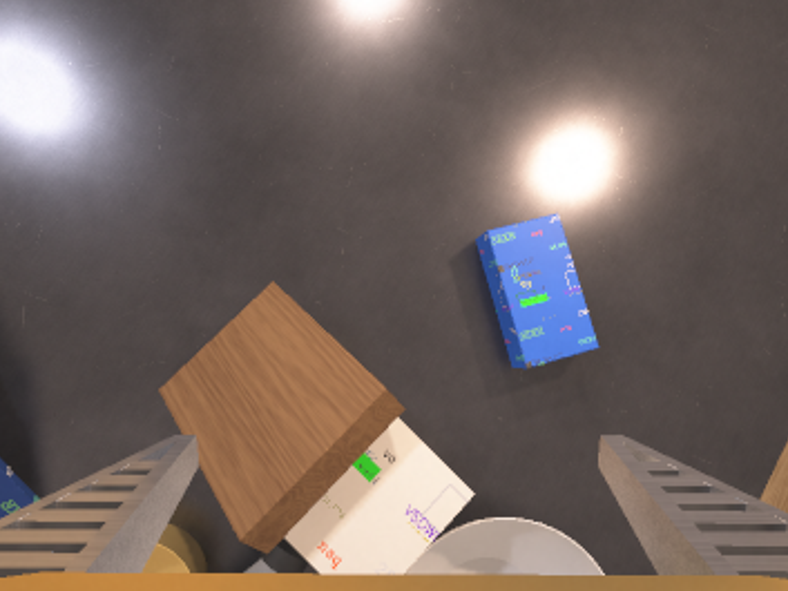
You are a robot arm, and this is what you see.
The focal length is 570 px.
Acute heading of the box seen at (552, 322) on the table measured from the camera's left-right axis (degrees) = 75 deg
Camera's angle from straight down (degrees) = 9 deg
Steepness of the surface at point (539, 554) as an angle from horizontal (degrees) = 42 deg
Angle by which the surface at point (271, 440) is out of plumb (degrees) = 45 deg
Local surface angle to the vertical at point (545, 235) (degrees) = 90 deg
